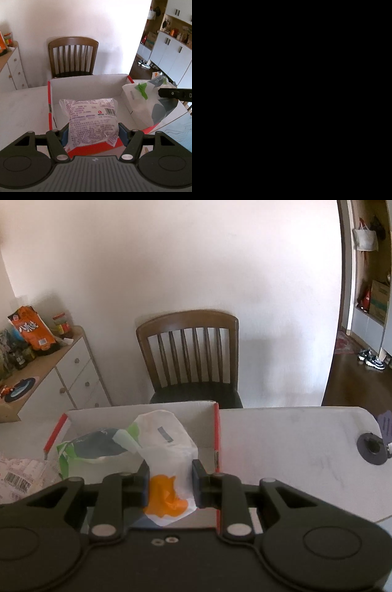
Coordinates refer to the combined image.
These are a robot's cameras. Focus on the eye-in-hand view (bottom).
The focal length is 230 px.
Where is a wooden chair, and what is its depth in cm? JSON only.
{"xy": [189, 354], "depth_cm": 107.7}
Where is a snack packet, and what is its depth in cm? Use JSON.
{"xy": [8, 477], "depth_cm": 17.0}
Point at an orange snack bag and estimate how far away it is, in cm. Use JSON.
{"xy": [32, 331], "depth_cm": 82.2}
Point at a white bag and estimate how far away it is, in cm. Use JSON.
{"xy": [168, 446], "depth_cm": 13.4}
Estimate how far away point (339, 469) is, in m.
0.317
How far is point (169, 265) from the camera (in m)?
0.822
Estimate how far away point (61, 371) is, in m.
0.863
